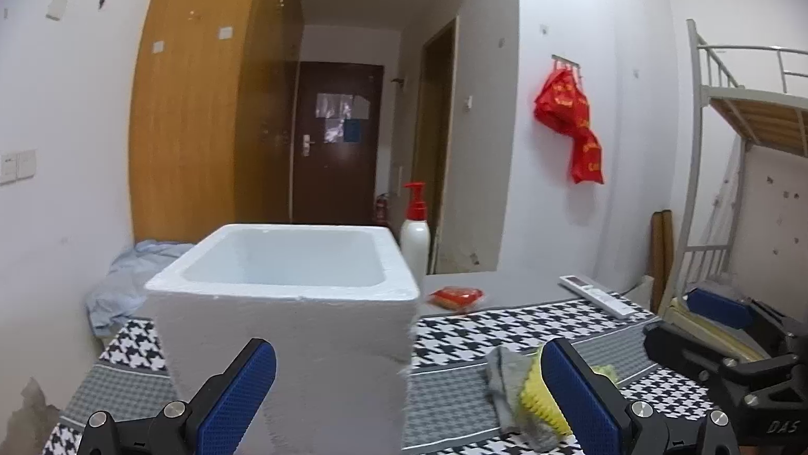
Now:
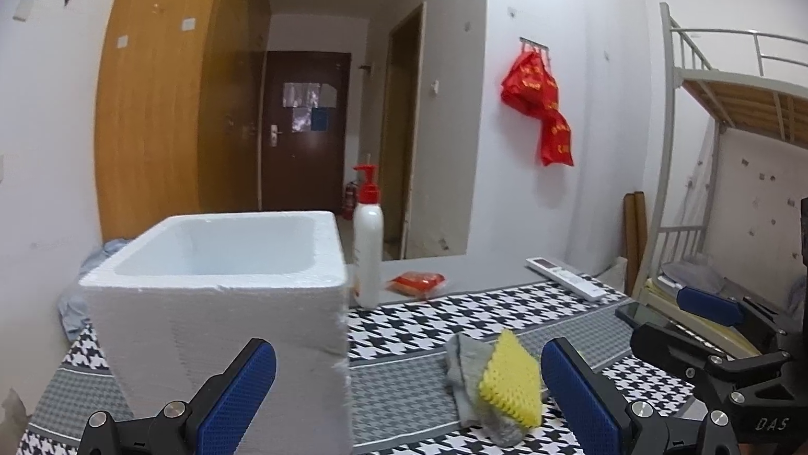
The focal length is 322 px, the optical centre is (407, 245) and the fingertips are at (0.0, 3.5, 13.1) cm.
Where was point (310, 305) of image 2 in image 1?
[386, 316]
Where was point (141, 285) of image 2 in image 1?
[217, 292]
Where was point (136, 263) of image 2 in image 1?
[199, 269]
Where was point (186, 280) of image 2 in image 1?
[264, 289]
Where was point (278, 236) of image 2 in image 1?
[342, 250]
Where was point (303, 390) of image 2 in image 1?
[368, 395]
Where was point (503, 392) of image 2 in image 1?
[542, 401]
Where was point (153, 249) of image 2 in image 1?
[213, 256]
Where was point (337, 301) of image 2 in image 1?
[411, 313]
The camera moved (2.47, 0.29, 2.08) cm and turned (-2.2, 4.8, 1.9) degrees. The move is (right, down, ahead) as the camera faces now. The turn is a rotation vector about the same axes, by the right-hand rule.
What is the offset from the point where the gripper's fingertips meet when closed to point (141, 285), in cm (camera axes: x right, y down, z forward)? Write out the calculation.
In image 1: (217, 292)
Lens distortion: too large to triangulate
Estimated depth ≈ 13.1 cm
Right of the camera ≈ -14.6 cm
Down from the camera ≈ 2.2 cm
From the fingertips = (right, down, depth) - fingertips = (-14.6, 2.2, 13.1) - (0.0, 3.5, 13.1) = (-14.6, -1.3, 0.0) cm
Would closing now pinch that exact spot? no
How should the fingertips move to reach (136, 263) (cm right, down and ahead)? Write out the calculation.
In image 1: (199, 269)
Lens distortion: too large to triangulate
Estimated depth ≈ 17.4 cm
Right of the camera ≈ -20.0 cm
Down from the camera ≈ 1.3 cm
From the fingertips = (right, down, depth) - fingertips = (-20.0, 1.3, 17.4) - (0.0, 3.5, 13.1) = (-20.0, -2.2, 4.3) cm
Would closing now pinch that exact spot? no
